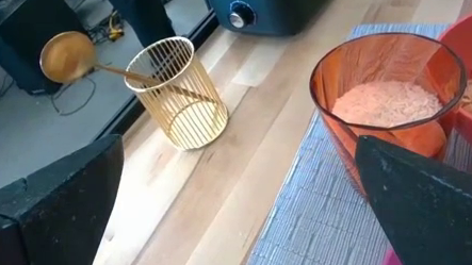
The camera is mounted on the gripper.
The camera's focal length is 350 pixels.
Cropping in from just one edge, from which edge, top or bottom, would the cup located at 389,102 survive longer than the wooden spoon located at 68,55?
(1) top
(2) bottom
(1) top
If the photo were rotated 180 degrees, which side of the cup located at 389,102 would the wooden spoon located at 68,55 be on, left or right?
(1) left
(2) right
(2) right
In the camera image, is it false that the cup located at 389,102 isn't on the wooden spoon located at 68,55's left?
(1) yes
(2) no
(2) no
